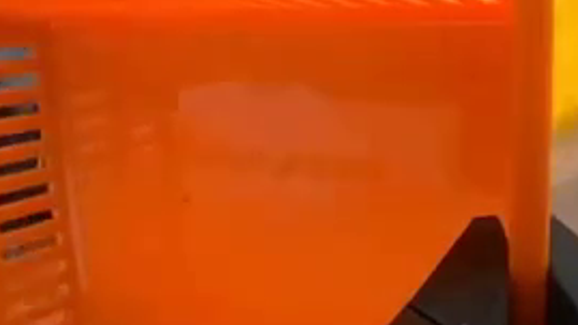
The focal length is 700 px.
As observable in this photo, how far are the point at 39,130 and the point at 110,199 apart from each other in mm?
26

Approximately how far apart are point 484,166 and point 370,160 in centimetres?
2.7

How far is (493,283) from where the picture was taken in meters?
0.08

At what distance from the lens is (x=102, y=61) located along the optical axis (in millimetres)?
192

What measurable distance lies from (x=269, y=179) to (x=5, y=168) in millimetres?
70

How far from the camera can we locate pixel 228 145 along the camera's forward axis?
18.0 centimetres

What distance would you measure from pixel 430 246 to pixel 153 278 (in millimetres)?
79

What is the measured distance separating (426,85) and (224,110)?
0.05 metres

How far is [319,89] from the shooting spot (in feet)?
0.54

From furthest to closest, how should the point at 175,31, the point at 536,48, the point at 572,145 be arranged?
1. the point at 572,145
2. the point at 175,31
3. the point at 536,48

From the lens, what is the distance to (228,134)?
0.589 ft

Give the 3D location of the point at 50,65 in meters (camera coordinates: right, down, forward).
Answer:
(-0.060, -0.026, 0.199)

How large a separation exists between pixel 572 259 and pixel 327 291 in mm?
97

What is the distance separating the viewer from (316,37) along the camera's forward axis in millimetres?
162

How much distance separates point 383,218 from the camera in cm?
16.3

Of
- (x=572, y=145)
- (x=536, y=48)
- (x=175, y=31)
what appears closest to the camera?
(x=536, y=48)

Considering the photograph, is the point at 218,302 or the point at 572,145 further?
the point at 572,145

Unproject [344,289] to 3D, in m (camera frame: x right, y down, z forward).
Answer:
(0.014, 0.031, 0.172)

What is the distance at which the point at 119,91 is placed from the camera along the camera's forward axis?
192 mm

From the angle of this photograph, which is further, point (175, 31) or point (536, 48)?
point (175, 31)

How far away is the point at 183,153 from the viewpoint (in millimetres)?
187

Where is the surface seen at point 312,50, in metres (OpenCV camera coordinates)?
(0.006, -0.026, 0.163)
